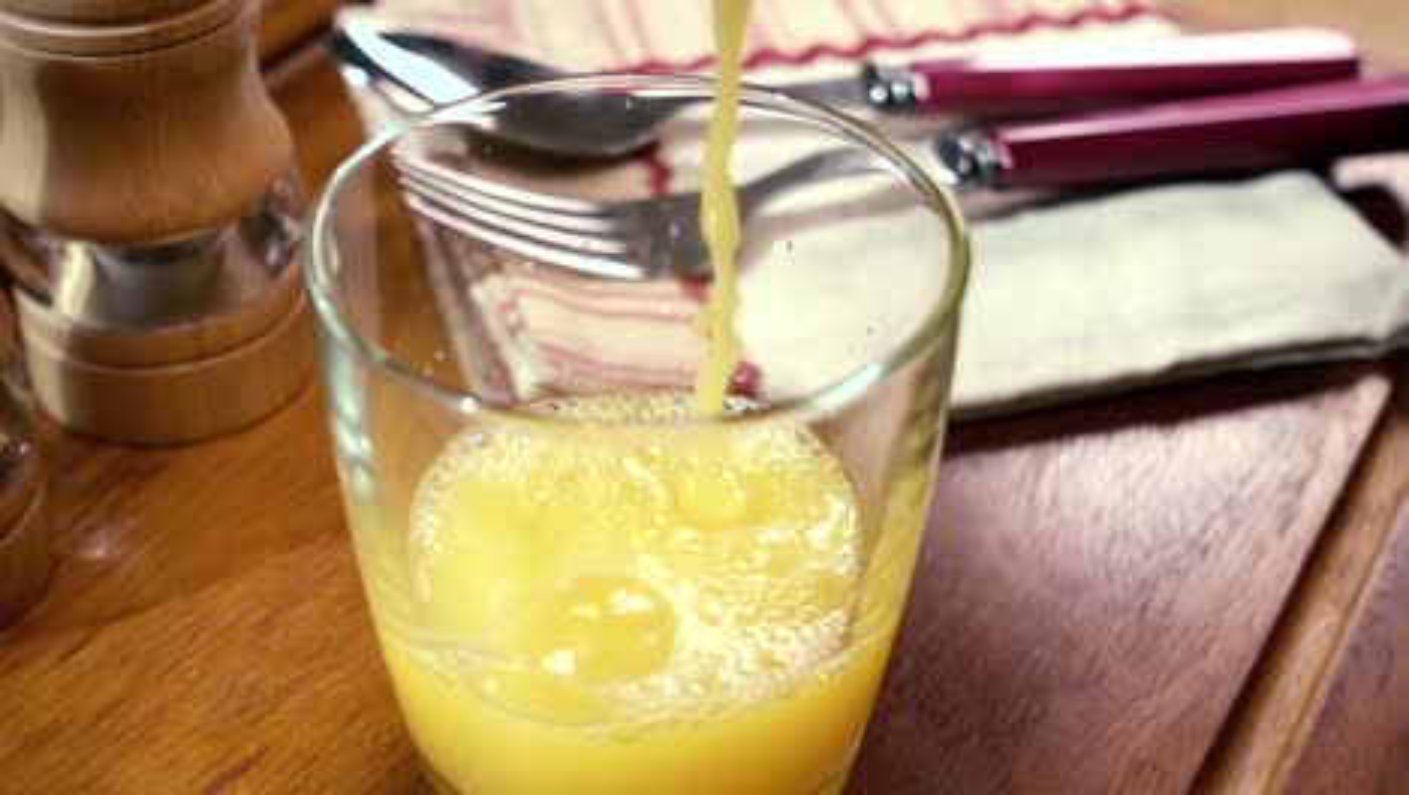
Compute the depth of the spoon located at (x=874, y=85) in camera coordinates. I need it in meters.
approx. 0.591 meters
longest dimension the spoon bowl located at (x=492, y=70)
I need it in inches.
approx. 2.5 inches
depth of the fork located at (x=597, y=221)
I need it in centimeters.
approx. 53.9 centimeters
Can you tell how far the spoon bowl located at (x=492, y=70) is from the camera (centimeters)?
approx. 57.8 centimeters
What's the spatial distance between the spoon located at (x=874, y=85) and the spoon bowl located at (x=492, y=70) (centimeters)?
approx. 7.4 centimeters
